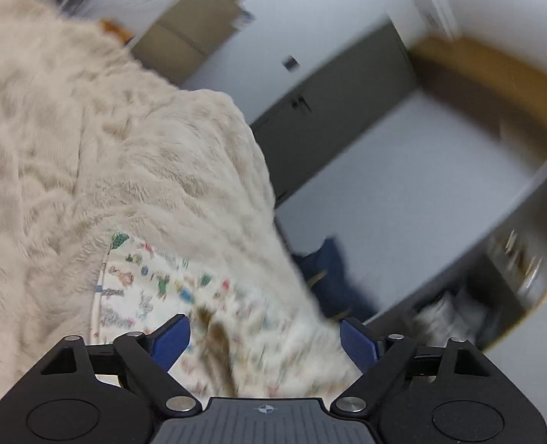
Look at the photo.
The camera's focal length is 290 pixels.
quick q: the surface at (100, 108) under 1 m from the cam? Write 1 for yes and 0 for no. 1
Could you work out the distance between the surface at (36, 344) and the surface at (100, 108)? Approximately 0.550 m
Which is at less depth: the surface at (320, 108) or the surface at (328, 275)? The surface at (328, 275)
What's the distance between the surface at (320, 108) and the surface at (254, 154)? Approximately 1.759 m
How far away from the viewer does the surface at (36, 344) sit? Approximately 0.163 m
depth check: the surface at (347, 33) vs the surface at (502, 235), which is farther The surface at (347, 33)
